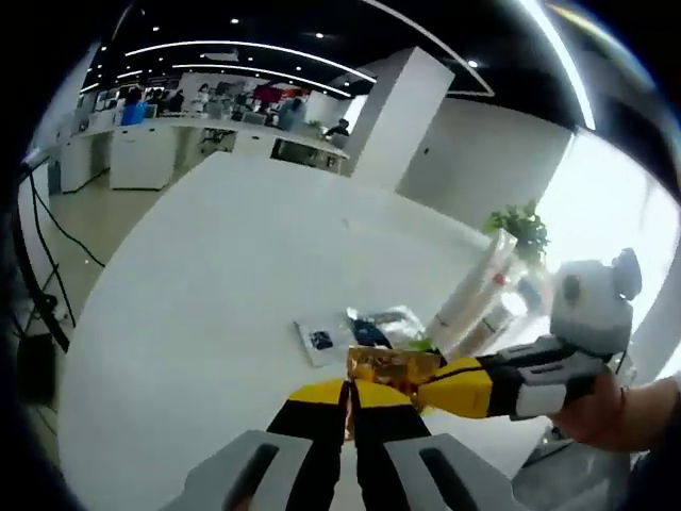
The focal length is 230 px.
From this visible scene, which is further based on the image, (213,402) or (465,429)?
(465,429)

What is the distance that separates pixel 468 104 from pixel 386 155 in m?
1.613

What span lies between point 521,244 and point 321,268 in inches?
38.86

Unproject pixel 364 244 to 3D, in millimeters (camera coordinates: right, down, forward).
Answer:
(29, -70, 483)

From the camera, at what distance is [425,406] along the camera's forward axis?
122mm

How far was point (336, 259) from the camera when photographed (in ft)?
1.292

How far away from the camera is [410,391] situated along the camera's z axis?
0.129 m

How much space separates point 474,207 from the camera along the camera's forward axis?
7.504 ft

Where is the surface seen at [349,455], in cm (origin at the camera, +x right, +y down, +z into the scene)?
(-0.1, 15.4, 15.0)

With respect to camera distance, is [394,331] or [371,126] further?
[371,126]

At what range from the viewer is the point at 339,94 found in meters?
3.964

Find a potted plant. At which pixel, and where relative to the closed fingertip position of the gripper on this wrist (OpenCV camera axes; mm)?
(521, 226), offset (819, -291, 704)

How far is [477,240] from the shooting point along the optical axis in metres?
1.159

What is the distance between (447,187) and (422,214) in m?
2.039

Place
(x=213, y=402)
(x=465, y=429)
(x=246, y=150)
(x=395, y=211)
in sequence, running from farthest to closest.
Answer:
(x=246, y=150) > (x=395, y=211) > (x=465, y=429) > (x=213, y=402)

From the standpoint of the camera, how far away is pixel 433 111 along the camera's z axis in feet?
6.795

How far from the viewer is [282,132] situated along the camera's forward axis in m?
2.165

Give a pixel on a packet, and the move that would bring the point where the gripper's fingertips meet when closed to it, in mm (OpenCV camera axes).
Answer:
[381,325], offset (44, 16, 176)

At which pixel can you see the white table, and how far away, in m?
[213, 277], 0.249 m

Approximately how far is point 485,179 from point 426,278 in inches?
96.87

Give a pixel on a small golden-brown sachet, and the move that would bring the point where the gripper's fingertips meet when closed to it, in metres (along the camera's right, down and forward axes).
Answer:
(388, 367), offset (0.027, 0.007, 0.008)
